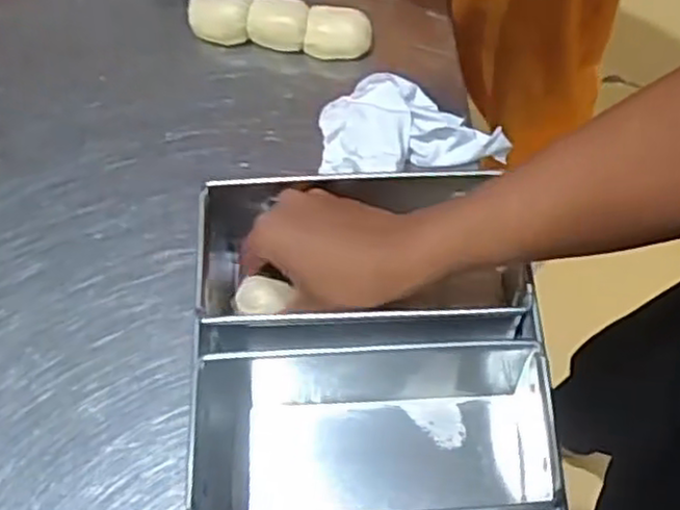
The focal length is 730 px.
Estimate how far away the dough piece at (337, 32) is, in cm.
62.4
